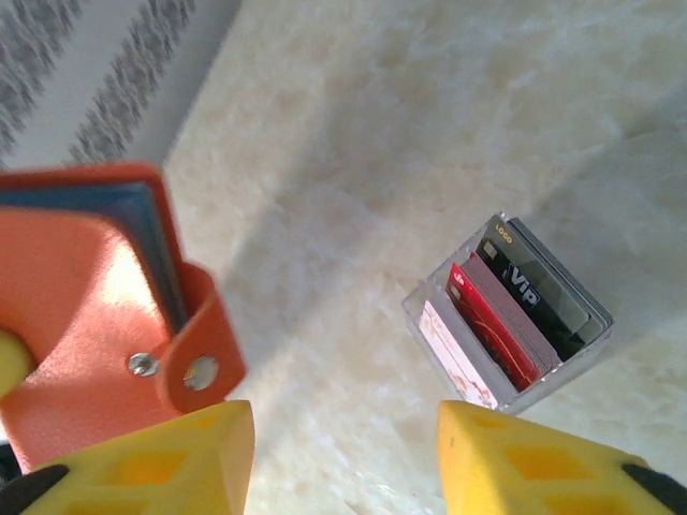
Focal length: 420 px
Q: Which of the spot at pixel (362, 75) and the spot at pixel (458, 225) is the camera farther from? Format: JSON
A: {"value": "spot at pixel (362, 75)"}
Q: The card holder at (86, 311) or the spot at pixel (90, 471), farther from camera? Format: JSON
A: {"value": "card holder at (86, 311)"}
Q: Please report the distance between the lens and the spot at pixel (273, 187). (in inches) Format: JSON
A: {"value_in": 20.2}
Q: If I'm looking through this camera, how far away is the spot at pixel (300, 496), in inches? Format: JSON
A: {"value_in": 14.9}
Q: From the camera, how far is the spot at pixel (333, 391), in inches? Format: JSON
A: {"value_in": 15.3}
